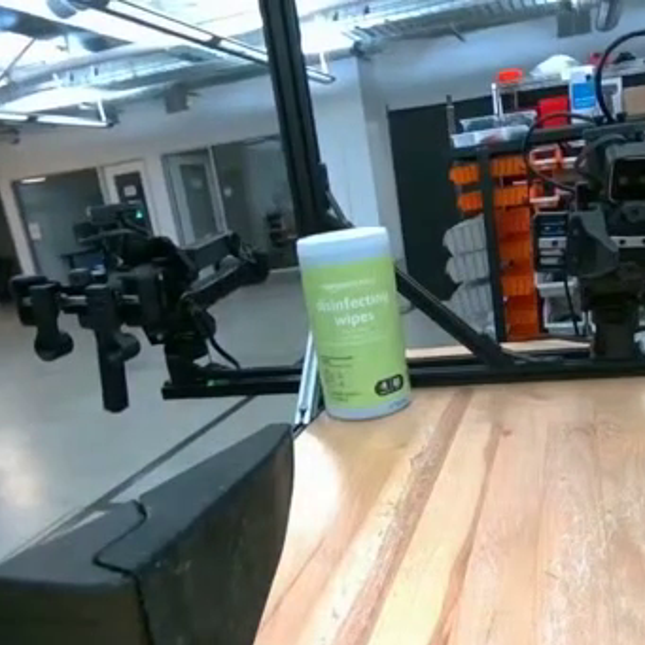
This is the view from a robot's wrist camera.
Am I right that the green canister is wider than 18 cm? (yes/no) no
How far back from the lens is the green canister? Close to 66.3 cm.
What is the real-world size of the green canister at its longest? 21.1 cm, roughly.
